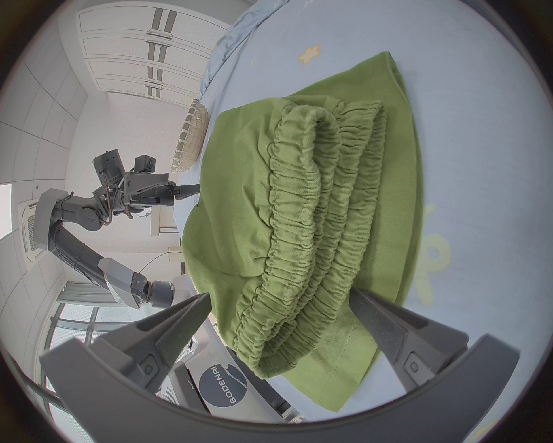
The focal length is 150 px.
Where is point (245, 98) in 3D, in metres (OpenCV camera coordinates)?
(-0.058, -0.236, 0.231)

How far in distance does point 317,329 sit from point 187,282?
1.521ft

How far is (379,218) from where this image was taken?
7.7cm

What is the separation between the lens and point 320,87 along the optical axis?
0.096 m

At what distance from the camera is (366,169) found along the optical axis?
7.8 centimetres

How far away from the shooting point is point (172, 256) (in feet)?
9.810

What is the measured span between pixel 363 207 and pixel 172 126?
3.029 metres

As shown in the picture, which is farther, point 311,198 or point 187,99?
point 187,99

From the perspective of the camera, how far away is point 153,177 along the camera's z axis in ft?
0.528

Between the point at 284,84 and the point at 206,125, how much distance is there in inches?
14.24

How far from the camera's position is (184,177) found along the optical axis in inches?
26.61

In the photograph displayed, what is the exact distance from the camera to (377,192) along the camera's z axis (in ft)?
0.251

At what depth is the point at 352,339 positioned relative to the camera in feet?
0.258

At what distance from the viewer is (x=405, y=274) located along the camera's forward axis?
0.064 m

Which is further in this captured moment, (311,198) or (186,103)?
(186,103)

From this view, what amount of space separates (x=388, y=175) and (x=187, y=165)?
52.1cm

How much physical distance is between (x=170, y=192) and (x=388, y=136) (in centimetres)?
32.9

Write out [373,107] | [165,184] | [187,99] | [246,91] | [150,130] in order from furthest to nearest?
1. [150,130]
2. [187,99]
3. [246,91]
4. [165,184]
5. [373,107]

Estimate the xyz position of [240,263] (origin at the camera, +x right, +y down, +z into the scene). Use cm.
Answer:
(-2.9, 3.4, 11.9)

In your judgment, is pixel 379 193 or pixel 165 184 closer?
pixel 379 193

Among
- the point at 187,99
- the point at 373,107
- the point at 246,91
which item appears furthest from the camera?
the point at 187,99

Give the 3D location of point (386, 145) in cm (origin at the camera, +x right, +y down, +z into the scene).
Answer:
(6.8, -4.7, 7.2)
